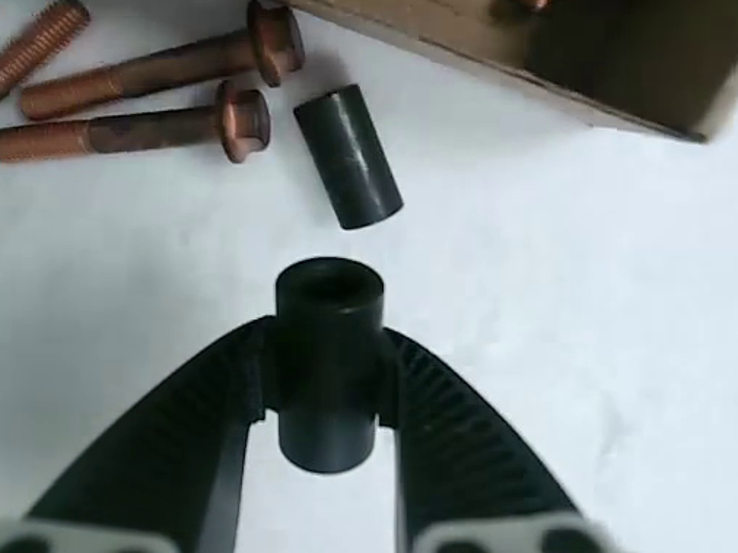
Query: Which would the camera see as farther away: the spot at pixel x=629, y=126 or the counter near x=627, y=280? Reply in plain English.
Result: The counter near x=627, y=280 lies farther out.
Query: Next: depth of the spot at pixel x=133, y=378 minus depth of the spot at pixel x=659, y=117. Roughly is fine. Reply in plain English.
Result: Estimated 7 centimetres.
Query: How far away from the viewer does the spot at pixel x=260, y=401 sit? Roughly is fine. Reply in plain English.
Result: Depth: 12 centimetres.
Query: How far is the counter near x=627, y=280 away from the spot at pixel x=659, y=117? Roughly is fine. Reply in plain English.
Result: Best guess: 6 centimetres.
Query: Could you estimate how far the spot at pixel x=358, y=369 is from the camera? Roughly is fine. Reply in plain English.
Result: Estimated at 12 centimetres.
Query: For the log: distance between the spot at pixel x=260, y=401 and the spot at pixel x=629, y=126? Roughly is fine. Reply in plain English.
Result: 9 centimetres
